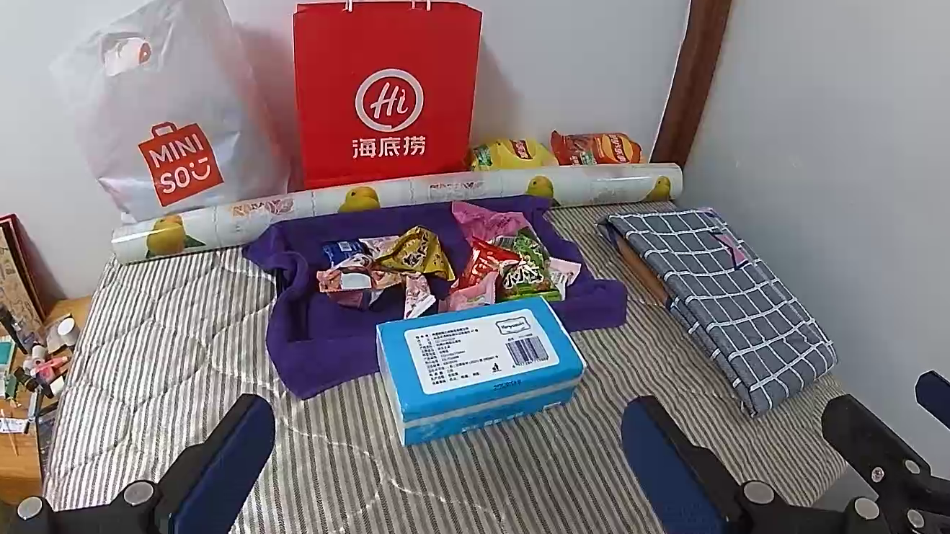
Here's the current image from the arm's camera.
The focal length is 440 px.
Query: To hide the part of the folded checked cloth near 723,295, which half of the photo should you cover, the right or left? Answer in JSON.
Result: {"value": "right"}
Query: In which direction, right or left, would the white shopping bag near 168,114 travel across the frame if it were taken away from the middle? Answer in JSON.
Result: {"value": "left"}
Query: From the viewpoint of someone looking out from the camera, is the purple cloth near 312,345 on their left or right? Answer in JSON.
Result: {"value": "left"}
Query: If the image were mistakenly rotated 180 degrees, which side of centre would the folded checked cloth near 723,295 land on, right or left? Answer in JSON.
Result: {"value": "left"}
